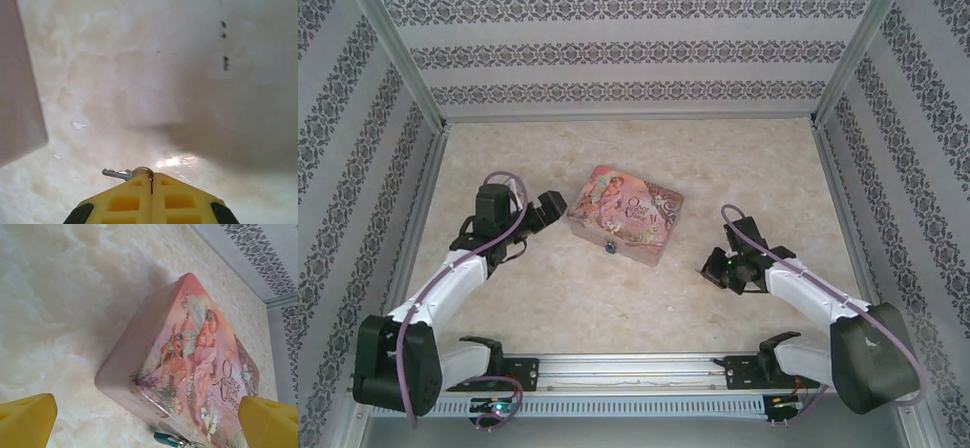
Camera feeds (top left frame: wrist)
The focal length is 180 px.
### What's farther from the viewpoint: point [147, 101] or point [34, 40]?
point [34, 40]

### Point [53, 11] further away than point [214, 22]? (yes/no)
yes

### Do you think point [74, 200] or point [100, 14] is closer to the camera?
point [100, 14]

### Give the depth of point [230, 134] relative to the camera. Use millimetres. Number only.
90

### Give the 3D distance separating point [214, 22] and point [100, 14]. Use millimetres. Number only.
63

